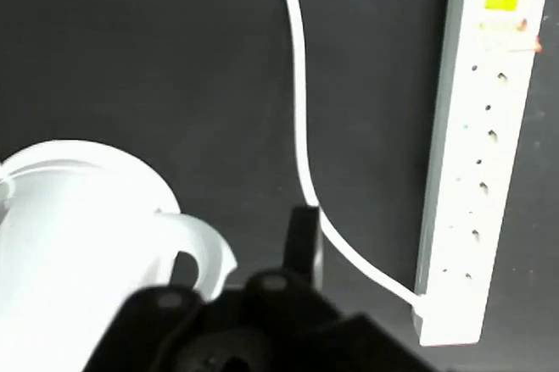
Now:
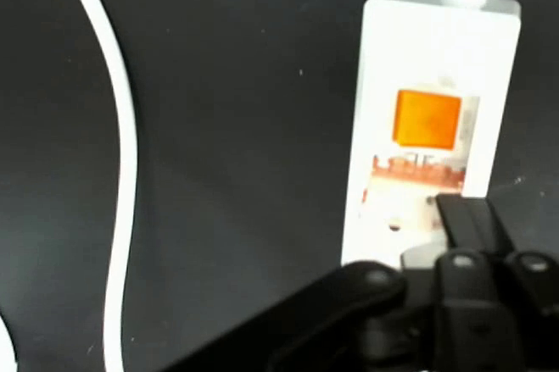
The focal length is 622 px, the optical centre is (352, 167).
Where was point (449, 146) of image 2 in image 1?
[514, 8]
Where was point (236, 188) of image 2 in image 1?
[360, 66]
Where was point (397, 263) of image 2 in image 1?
[485, 89]
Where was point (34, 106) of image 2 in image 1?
[215, 28]
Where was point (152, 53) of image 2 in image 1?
out of view
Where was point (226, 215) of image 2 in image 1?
[352, 87]
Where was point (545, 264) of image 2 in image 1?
on the gripper
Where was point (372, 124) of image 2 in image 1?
out of view
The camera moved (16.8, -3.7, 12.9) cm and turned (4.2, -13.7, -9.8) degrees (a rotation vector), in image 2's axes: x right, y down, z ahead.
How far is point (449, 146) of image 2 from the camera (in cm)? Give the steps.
In image 1: (514, 8)
Lens distortion: small
With the camera's turn undone = (514, 8) rotated by (-4.2, 13.7, 9.8) degrees = (706, 88)
Disparity in x = 706 - 449 = 257 px
Pixels from centre = 706 - 352 = 354 px
Depth = (focal length * move right - pixels from centre * move ahead) / disparity = (622 * 16.8 - 354 * 12.9) / 257 = (10449.6 - 4566.6) / 257 = 5883 / 257 = 22.9 cm
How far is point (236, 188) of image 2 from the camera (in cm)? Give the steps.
In image 1: (360, 66)
Lens distortion: small
With the camera's turn undone = (360, 66) rotated by (-4.2, 13.7, 9.8) degrees = (525, 125)
Disparity in x = 525 - 236 = 289 px
Pixels from centre = 525 - 352 = 173 px
Depth = (focal length * move right - pixels from centre * move ahead) / disparity = (622 * 16.8 - 173 * 12.9) / 289 = (10449.6 - 2231.7) / 289 = 8217.9 / 289 = 28.4 cm
